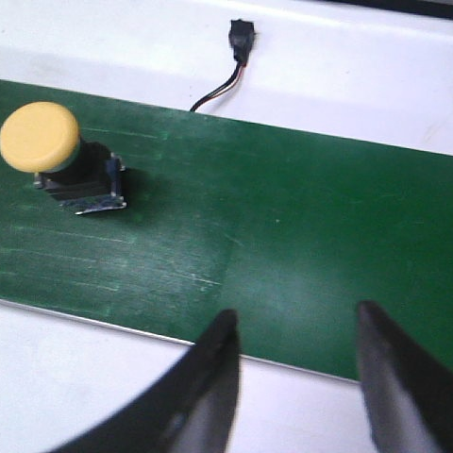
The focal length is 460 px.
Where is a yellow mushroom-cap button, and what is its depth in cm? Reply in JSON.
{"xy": [38, 139], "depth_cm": 22.4}
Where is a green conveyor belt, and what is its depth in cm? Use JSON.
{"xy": [281, 226], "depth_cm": 28.6}
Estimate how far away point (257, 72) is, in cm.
40.5
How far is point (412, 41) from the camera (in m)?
0.411
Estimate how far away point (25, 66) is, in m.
0.413
